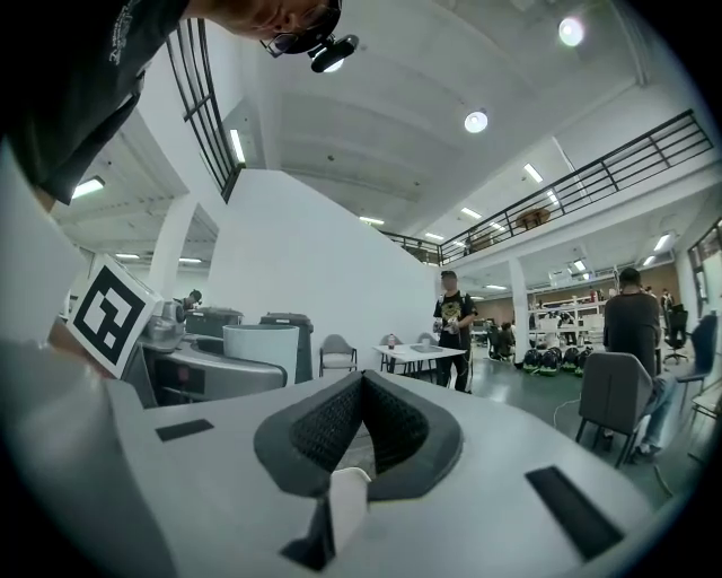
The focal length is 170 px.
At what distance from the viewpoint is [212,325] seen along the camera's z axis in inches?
53.38

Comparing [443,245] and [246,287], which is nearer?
[246,287]

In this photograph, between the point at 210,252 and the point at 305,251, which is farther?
the point at 210,252

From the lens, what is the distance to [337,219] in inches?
109.84

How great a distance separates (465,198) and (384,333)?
15.664ft

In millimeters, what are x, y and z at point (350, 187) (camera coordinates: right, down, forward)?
(-444, -3699, 5783)

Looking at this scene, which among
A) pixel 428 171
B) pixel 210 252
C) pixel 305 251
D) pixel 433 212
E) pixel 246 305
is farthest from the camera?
pixel 433 212

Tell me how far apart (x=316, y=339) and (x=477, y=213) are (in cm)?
739.8

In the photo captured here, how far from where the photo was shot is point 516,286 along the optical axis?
113.83 inches

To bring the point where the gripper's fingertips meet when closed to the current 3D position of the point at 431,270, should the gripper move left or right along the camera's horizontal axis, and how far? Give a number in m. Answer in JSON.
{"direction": "right", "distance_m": 1.454}

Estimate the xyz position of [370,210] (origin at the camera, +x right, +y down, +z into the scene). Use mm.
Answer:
(359, -3358, 7024)

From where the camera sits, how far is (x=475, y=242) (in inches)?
176.80

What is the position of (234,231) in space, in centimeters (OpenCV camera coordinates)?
(-196.6, -85.9, 219.3)

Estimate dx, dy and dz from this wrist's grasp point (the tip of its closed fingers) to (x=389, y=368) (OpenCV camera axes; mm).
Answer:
(295, 795, 1579)

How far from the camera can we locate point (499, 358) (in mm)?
3239

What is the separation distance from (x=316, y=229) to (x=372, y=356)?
7.275 feet

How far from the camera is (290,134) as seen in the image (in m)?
3.687

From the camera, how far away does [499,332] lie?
3338mm

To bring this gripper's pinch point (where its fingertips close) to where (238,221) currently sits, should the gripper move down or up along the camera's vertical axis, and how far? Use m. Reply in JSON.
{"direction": "up", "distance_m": 1.089}

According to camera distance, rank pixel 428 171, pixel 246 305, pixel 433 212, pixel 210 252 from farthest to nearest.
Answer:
pixel 433 212 → pixel 428 171 → pixel 210 252 → pixel 246 305

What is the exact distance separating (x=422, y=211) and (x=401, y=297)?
4.892 metres

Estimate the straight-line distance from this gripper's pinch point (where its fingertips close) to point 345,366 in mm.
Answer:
2206

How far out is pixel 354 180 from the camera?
550.6cm

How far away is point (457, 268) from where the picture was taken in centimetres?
453.3

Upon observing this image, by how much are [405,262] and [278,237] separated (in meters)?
2.258

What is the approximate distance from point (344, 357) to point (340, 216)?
2.306m

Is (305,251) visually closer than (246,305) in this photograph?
No
